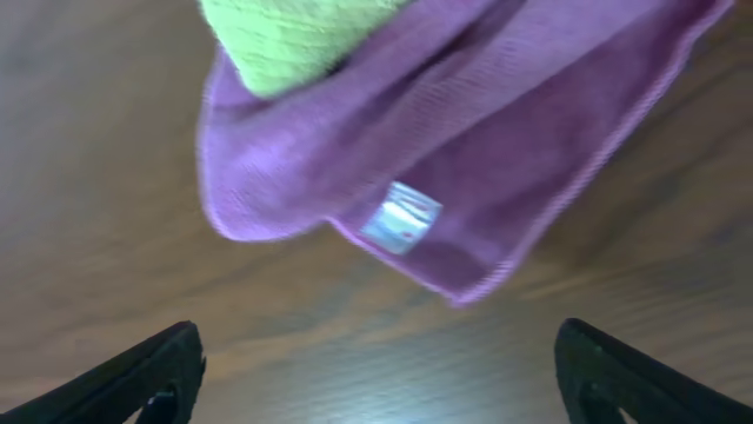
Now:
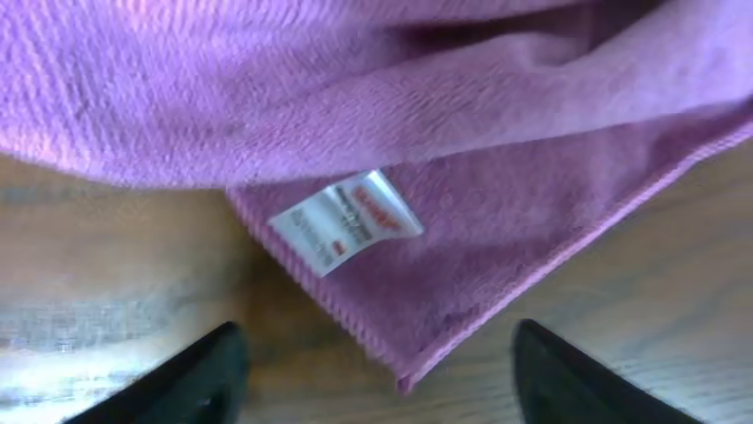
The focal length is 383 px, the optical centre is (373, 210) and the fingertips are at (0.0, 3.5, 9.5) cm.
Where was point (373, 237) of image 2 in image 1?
[424, 219]
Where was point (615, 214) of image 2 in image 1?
[624, 126]
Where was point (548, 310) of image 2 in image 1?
[606, 219]
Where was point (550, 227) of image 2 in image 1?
[564, 162]
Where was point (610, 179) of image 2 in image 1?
[609, 100]
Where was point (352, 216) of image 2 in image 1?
[405, 211]
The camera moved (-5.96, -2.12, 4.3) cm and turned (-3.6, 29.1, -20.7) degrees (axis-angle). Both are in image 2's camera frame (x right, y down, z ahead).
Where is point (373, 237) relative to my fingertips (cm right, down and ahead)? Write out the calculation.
In image 1: (424, 219)
Lens distortion: small
Without the rotation = (424, 219) rotated by (3.6, -29.1, 20.7) degrees = (224, 176)
Disparity in x = 224 - 373 = -149 px
Pixels from centre = 224 - 373 = -149 px
Depth = (focal length * move right - pixels from centre * move ahead) / disparity = (383 * (-5.96) - (-149) * 4.3) / (-149) = (-2282.68 - (-640.7)) / (-149) = -1641.98 / (-149) = 11.0 cm
Right of the camera = (x - centre x) * depth / focal length = (373 - 373) * 11.0 / 383 = 0.0 cm
Down from the camera = (y - centre y) * depth / focal length = (237 - 210) * 11.0 / 383 = 0.8 cm
Offset = (right, down, depth) - fingertips = (0.0, 0.8, 11.0) - (0.0, 3.5, 9.5) = (0.0, -2.7, 1.5) cm
Is that point where the fingertips would close? no
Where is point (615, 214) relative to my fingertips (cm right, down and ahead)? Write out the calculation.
In image 1: (624, 126)
Lens distortion: small
Without the rotation = (624, 126) rotated by (3.6, -29.1, 20.7) degrees = (419, 165)
Disparity in x = 419 - 615 = -196 px
Pixels from centre = 419 - 373 = 46 px
Depth = (focal length * move right - pixels from centre * move ahead) / disparity = (383 * (-5.96) - 46 * 4.3) / (-196) = (-2282.68 - 197.8) / (-196) = -2480.48 / (-196) = 12.7 cm
Right of the camera = (x - centre x) * depth / focal length = (615 - 373) * 12.7 / 383 = 8.0 cm
Down from the camera = (y - centre y) * depth / focal length = (214 - 210) * 12.7 / 383 = 0.1 cm
Offset = (right, down, depth) - fingertips = (8.0, 0.1, 12.7) - (0.0, 3.5, 9.5) = (8.0, -3.4, 3.2) cm
Is that point where the fingertips would close? no
